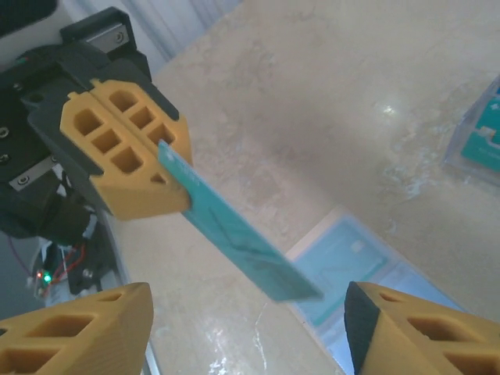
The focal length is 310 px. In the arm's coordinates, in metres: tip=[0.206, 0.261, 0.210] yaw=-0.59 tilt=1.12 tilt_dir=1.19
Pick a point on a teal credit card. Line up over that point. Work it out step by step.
Teal credit card: pixel (211, 214)
Where the gripper would land: (348, 359)
Offset right in the picture ≈ -0.023 m
Offset up in the picture ≈ 0.040 m
Picture right, in the arm's axes = (cos(yaw), sin(yaw)) = (cos(-0.59), sin(-0.59)) = (0.831, -0.556)
Picture up, in the arm's axes = (-sin(yaw), cos(yaw)) = (0.556, 0.831)
Move = offset right * picture right + offset up * picture up = -0.023 * (0.831, -0.556) + 0.040 * (0.556, 0.831) = (0.003, 0.046) m
Goal = tip + move = (0.206, 0.261) + (0.003, 0.046) = (0.209, 0.307) m
Distance to move = sqrt(0.003^2 + 0.046^2) = 0.046 m
Lined up to begin with (within 0.02 m)? 0.046 >= 0.02, so no
